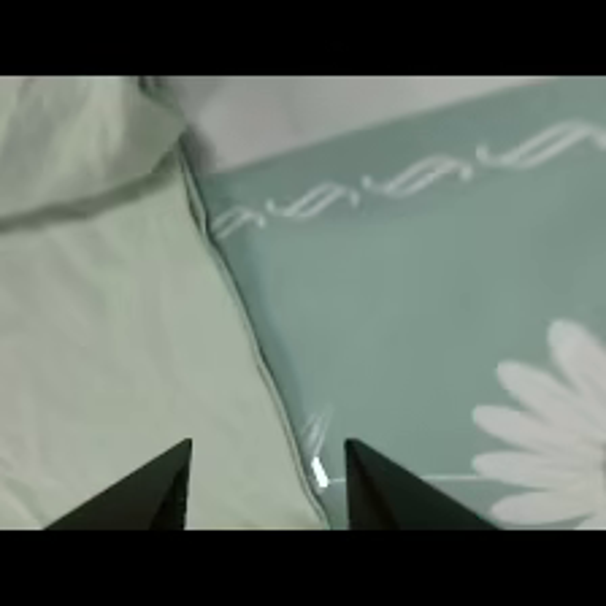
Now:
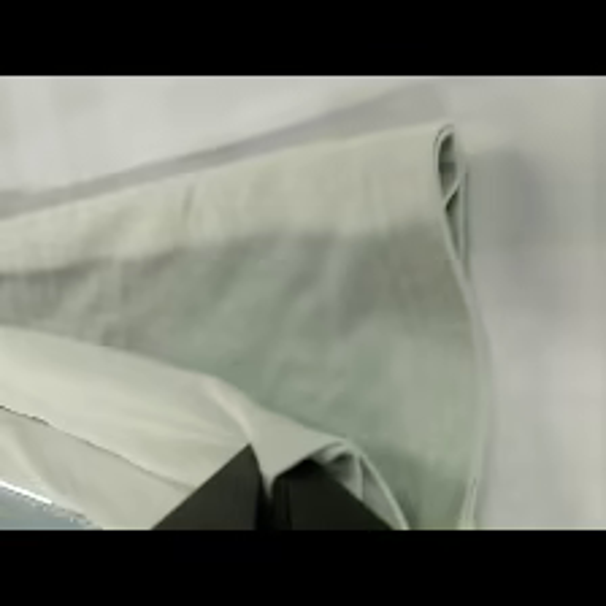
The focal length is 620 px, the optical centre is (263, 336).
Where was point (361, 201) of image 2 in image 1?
out of view
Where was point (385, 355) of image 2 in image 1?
out of view
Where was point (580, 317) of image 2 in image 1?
out of view
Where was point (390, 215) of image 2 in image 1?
out of view
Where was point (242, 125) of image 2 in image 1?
out of view
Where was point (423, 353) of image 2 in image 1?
out of view
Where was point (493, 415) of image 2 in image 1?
out of view
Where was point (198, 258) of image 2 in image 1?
out of view
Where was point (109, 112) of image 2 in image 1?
out of view
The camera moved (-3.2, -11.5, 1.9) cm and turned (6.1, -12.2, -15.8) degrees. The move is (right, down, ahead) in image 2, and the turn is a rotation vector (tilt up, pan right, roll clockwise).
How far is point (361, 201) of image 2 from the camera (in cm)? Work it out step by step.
Same point in image 1: out of view, so can't triangulate
Estimated depth ~ 20.2 cm
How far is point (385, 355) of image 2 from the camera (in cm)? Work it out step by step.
Same point in image 1: out of view, so can't triangulate
Estimated depth ~ 21.0 cm
